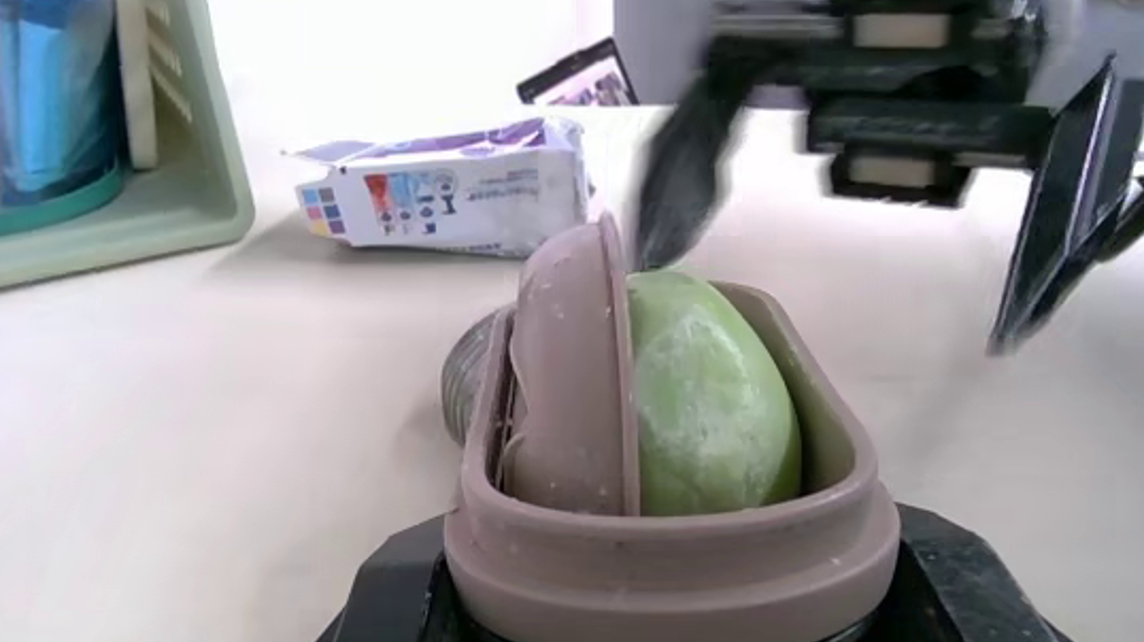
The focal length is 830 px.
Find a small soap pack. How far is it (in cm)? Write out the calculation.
Location: (498, 190)
Edge pixels: (307, 215), (585, 179)
Apparent size = √((585 - 307)² + (215 - 179)²) = 280 px
Actual size ≈ 11.6 cm
Distance = focal length · actual size / apparent size = 830 · 11.6 / 280 = 34.4 cm
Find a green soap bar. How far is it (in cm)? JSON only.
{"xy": [721, 449], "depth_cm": 7.1}
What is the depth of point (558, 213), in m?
0.347
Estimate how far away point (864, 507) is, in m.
0.068
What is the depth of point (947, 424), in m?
0.240
